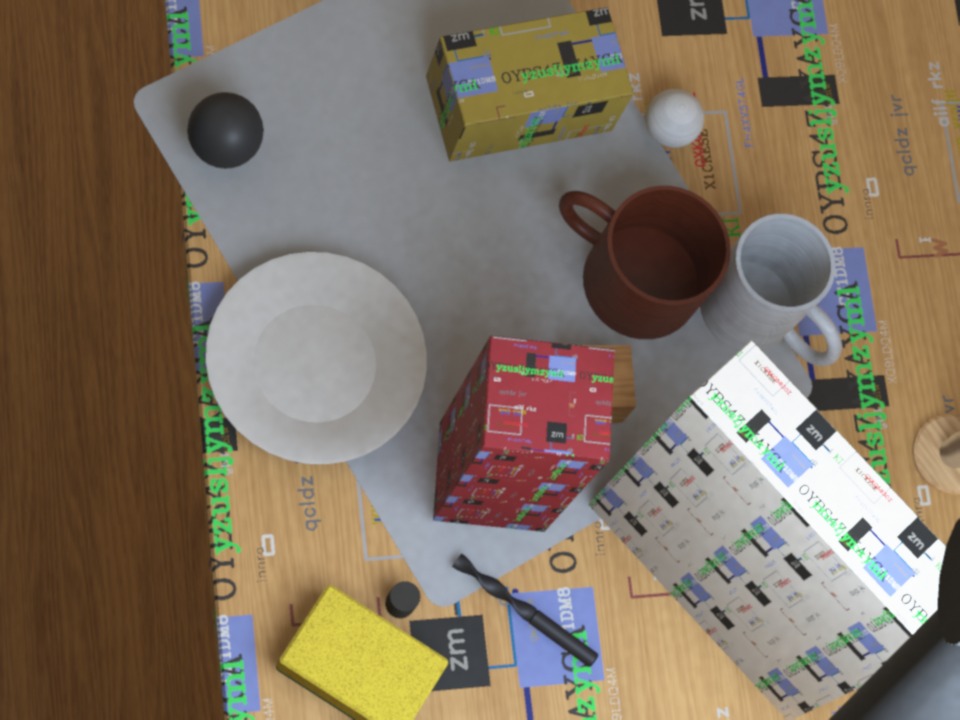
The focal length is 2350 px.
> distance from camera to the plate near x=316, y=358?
1.59 metres
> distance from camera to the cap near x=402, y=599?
1.53 metres
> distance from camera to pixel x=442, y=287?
1.62 metres
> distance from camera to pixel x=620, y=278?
1.56 metres
